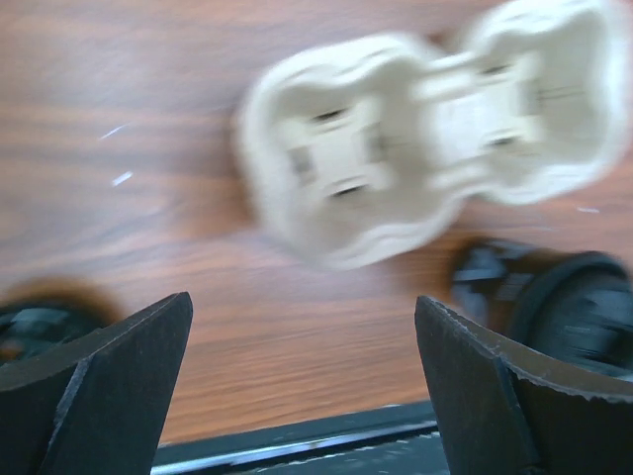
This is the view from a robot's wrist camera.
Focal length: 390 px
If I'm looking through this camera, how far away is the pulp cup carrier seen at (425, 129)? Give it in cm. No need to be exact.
19
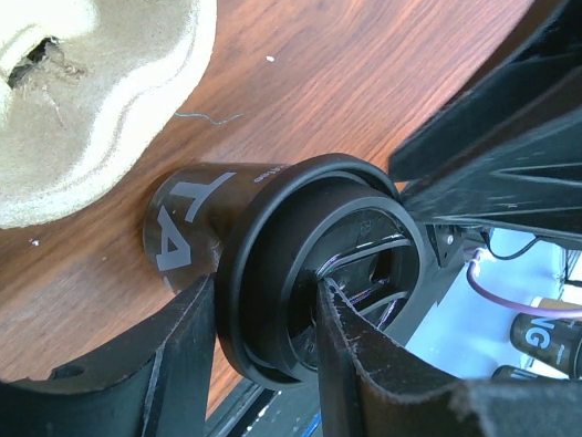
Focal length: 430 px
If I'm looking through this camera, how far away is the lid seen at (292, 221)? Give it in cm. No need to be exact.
14
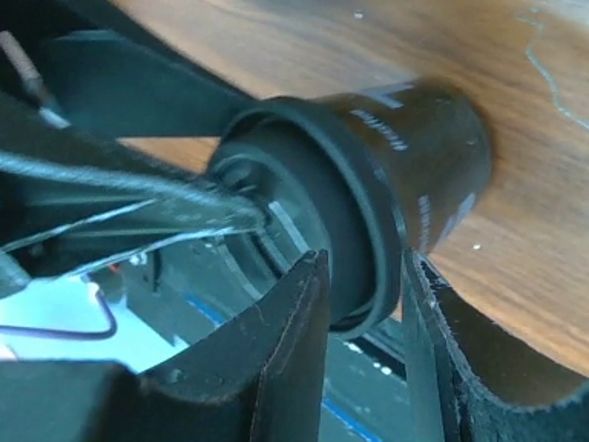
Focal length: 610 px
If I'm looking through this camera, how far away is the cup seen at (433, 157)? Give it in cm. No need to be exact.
21
